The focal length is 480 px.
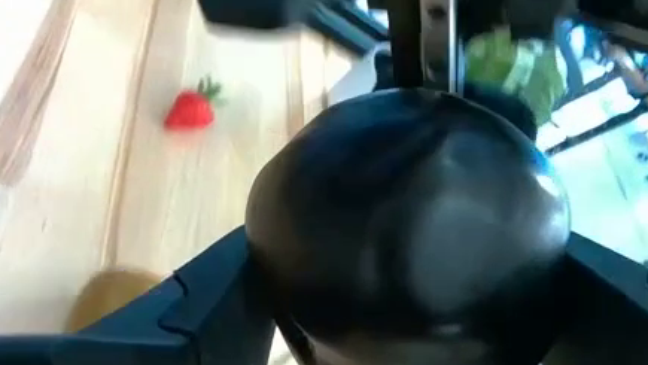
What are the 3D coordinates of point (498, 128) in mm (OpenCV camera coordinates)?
(30, -9, 82)

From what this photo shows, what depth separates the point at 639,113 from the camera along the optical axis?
3334 mm

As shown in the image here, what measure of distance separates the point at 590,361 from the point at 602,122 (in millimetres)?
3843

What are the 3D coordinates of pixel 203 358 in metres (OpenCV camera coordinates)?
(-0.015, 0.022, 0.063)

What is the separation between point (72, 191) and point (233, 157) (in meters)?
0.13

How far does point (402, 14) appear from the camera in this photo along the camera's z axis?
0.14 m

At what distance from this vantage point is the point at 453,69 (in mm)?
143

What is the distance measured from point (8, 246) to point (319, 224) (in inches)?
10.64

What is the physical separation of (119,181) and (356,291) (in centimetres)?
30.1

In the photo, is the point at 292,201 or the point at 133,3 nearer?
the point at 292,201

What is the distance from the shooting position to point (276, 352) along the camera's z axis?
372 mm

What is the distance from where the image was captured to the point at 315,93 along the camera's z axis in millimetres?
529

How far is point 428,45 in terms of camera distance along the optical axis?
137mm

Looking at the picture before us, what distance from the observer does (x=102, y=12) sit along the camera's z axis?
0.38 m

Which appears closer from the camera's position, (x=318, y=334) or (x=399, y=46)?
(x=318, y=334)

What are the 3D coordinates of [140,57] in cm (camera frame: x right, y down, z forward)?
(-14.5, -10.0, 39.3)

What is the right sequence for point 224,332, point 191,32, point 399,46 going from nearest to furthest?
point 224,332
point 399,46
point 191,32

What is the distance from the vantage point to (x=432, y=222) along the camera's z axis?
0.07m

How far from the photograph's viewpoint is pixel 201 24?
0.45 meters

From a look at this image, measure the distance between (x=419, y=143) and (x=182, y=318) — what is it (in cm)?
4.2

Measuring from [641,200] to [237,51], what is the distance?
3.86m

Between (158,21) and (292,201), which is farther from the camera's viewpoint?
(158,21)

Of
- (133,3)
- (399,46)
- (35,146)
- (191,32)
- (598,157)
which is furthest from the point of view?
(598,157)
